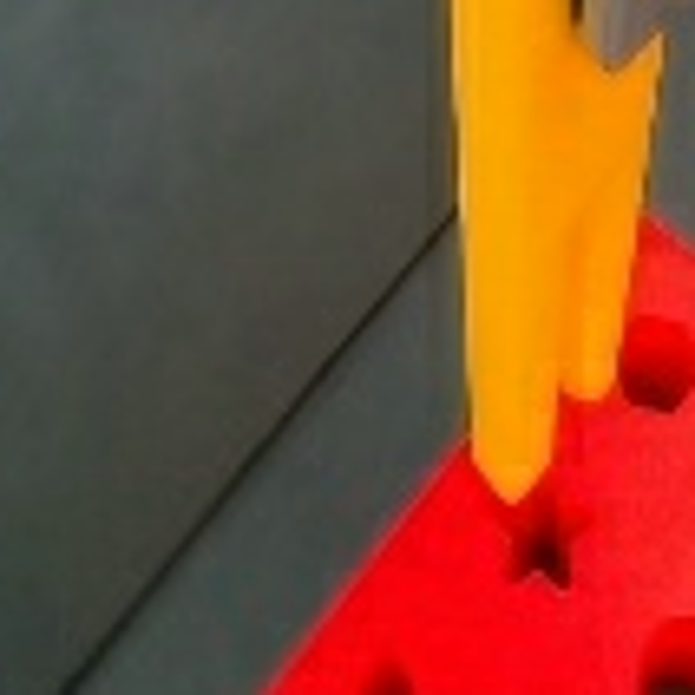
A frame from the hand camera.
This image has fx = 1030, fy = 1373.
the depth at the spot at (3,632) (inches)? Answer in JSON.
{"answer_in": 17.1}
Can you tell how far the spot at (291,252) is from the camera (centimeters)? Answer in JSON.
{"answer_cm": 47.2}
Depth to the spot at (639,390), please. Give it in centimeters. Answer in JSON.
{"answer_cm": 43.8}
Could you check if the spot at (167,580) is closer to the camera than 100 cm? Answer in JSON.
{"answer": true}
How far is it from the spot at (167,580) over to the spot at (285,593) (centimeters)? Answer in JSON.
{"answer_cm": 5.1}
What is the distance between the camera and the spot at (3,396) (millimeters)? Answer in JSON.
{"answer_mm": 427}
